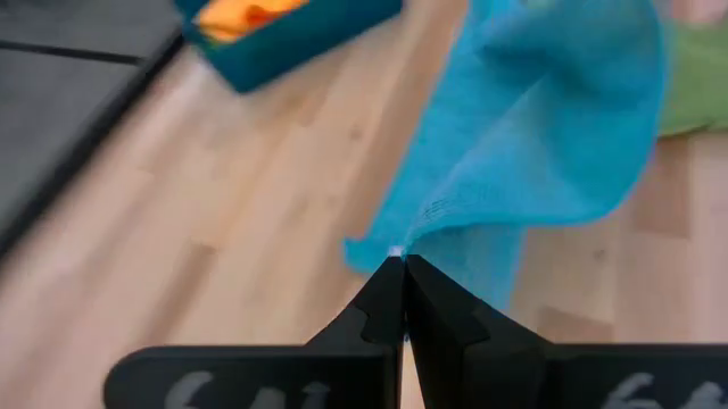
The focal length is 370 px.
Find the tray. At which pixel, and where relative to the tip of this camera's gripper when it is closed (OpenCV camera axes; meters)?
(298, 36), offset (-0.086, -0.207, 0.293)

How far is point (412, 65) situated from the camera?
0.399 metres

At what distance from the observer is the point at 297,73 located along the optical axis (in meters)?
0.430

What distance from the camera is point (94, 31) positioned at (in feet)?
7.455

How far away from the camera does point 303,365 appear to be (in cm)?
3.5

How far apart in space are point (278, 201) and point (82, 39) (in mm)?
2751

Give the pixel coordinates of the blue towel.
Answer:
(546, 125)

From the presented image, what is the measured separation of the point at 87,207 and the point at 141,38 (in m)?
2.248

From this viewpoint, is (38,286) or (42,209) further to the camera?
(42,209)

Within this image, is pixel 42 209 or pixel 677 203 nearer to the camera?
pixel 677 203

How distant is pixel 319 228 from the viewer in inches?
12.66

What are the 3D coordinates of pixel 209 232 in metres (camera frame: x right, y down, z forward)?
(-0.147, 0.023, 0.342)

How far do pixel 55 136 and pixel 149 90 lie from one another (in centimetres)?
187.9

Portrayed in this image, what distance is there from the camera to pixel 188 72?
18.62 inches

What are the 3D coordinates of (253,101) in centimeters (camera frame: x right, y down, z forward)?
(-13.1, -12.2, 42.0)

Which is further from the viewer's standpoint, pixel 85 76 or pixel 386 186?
pixel 85 76

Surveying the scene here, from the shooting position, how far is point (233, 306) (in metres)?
0.301

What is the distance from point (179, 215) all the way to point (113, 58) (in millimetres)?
2298

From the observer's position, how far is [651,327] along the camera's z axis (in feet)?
0.775
